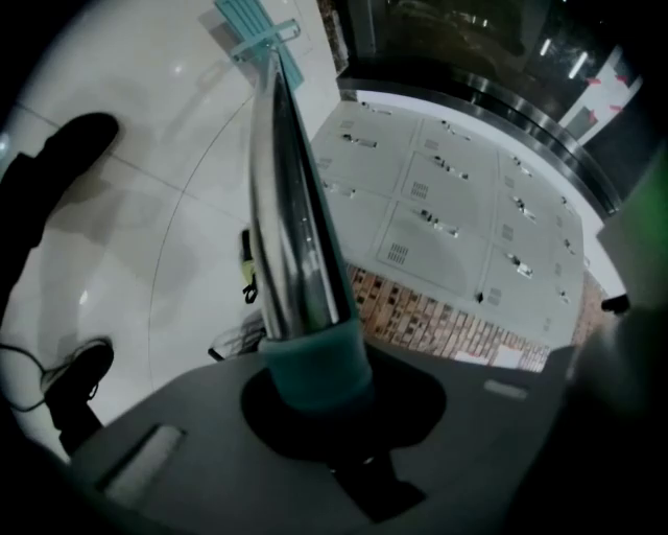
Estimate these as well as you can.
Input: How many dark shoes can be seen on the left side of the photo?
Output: Two shoes
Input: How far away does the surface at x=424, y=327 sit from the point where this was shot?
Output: 848 millimetres.
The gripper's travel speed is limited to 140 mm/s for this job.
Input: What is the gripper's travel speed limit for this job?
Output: The travel speed limit is 140 mm/s.
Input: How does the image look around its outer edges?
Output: The corners are dark, with a rounded vignette like that of a wide-angle lens.
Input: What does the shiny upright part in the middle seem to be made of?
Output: It seems to be made of polished metal.
